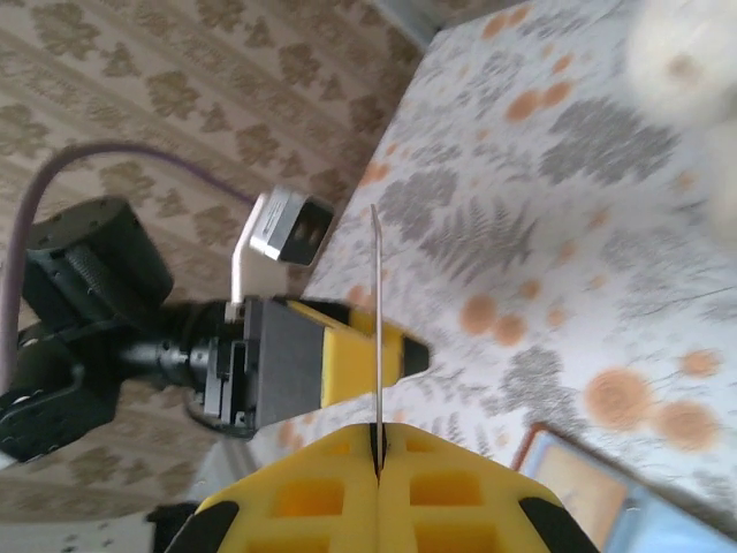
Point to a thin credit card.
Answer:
(377, 334)

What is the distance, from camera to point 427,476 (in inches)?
2.77

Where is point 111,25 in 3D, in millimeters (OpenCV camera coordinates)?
(-339, -325, 577)

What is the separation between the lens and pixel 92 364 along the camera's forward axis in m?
0.264

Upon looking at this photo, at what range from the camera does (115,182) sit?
62.2 centimetres

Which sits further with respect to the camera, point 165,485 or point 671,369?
point 165,485

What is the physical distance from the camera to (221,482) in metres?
0.690

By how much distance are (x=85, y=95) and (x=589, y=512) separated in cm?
70.6

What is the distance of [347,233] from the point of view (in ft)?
2.257

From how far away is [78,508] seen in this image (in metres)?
0.701

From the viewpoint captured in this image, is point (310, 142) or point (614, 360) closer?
point (614, 360)

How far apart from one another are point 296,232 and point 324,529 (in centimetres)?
21.1

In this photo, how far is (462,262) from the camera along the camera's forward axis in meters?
0.465

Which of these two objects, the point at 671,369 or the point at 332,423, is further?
the point at 332,423

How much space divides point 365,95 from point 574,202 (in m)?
0.487

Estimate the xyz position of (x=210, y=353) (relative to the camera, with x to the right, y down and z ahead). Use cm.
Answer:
(-8.3, 3.9, 22.9)

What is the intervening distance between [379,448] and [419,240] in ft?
1.536

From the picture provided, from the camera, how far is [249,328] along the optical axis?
0.213 meters
